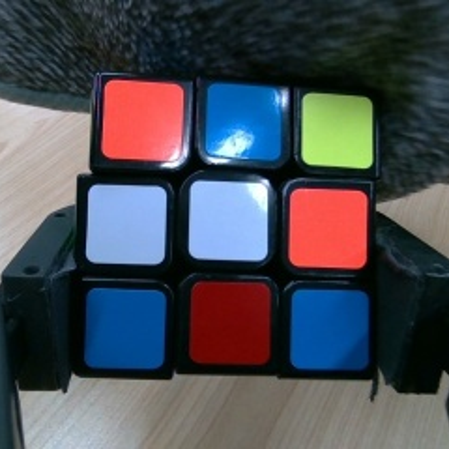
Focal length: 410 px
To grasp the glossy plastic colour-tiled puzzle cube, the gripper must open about 2.3 inches.
